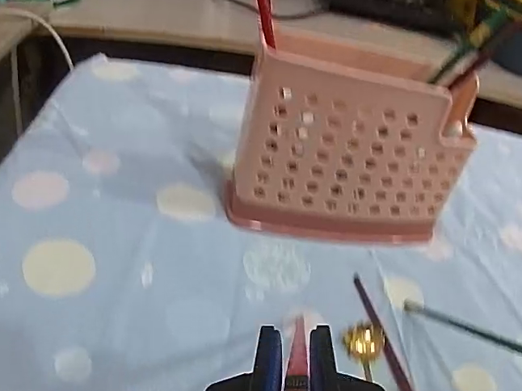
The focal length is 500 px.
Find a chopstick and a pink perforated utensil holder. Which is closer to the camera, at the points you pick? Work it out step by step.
Chopstick: pixel (389, 355), depth ≈ 32.5 cm
Pink perforated utensil holder: pixel (354, 150), depth ≈ 35.8 cm
Depths: 32.5 < 35.8
Closer to the camera: chopstick
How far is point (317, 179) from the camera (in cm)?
37.2
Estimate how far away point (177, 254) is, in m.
0.35
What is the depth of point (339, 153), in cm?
35.7
